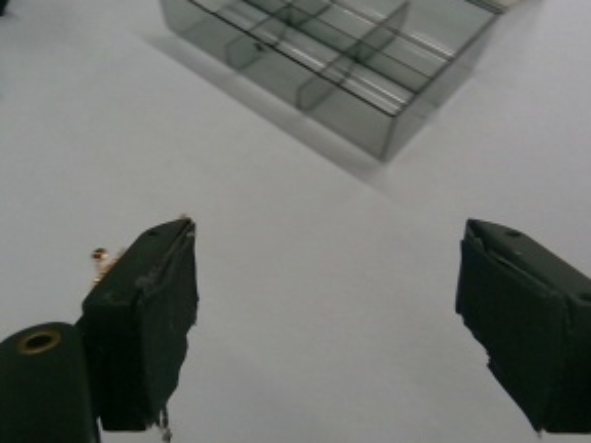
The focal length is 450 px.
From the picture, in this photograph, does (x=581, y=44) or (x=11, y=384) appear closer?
(x=11, y=384)

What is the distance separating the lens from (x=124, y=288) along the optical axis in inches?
2.78

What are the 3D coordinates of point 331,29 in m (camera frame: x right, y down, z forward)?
(0.026, -0.141, 0.329)

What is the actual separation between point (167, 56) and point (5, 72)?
0.357ft

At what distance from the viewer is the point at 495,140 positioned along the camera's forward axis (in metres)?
0.279

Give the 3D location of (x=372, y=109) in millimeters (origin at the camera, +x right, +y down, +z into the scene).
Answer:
(40, -58, 231)

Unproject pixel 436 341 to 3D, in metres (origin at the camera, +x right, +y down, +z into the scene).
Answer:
(0.067, 0.057, 0.212)

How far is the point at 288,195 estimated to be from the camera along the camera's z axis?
0.253m

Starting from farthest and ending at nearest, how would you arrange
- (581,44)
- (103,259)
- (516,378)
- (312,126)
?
(581,44), (312,126), (103,259), (516,378)

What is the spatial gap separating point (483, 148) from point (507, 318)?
218 mm

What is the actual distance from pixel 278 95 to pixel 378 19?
0.109 meters

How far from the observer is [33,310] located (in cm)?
21.3

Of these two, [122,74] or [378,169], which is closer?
[378,169]

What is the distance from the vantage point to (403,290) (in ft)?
0.739

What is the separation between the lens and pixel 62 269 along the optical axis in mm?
225

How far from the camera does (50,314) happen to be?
21.3 cm

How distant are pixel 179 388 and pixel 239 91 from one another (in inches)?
7.42

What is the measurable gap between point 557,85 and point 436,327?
20.5cm

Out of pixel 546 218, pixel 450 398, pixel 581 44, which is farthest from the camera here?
pixel 581 44

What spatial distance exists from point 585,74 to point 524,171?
112mm

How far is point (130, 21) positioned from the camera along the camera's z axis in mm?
330

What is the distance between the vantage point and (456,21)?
0.988 feet

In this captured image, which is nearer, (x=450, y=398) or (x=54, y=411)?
(x=54, y=411)
